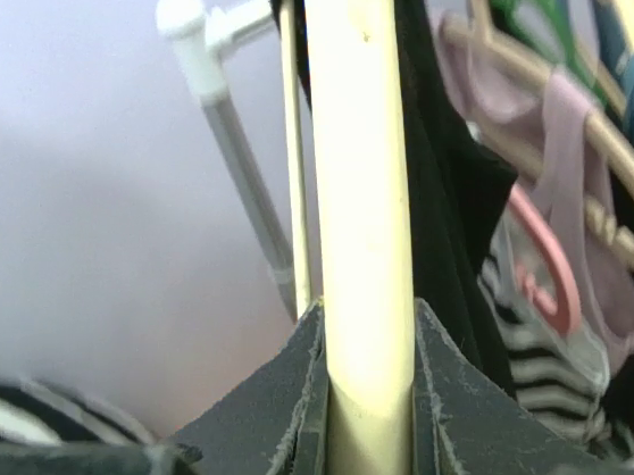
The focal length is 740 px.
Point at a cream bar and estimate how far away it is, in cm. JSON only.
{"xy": [356, 114], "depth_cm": 10.5}
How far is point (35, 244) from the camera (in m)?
0.781
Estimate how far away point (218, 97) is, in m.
0.476
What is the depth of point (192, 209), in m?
0.855
